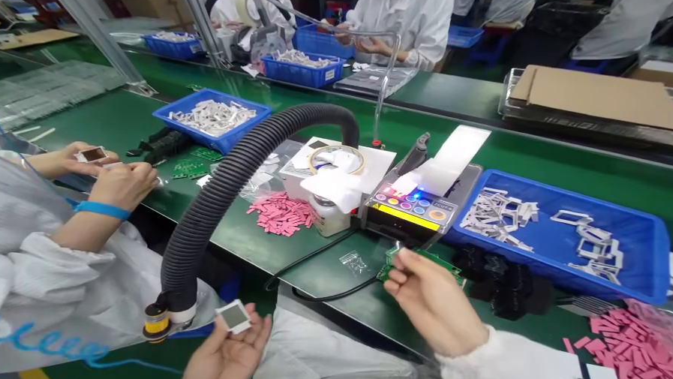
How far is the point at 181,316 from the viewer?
22.4 centimetres

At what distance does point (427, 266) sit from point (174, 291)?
0.251m

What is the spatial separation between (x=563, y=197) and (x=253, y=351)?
1.797 feet

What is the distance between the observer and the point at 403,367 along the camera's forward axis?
0.295m

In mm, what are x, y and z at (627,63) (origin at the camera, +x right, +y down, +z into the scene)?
(2804, -1593, 2551)

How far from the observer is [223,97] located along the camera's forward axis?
65.3 cm

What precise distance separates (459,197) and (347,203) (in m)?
0.141

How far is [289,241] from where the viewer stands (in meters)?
0.388

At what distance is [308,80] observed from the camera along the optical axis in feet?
2.651

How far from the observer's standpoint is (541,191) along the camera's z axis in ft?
1.340

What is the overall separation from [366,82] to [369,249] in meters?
0.737

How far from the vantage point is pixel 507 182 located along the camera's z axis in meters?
0.425

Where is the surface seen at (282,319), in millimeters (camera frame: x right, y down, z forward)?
(-109, 347, 429)

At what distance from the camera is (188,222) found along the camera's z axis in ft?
0.589

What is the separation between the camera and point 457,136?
245 millimetres

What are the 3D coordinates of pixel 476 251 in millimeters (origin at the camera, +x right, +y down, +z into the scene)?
(212, 126, 351)

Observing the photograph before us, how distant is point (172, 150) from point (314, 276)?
0.517 metres

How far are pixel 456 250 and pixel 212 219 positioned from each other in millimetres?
361
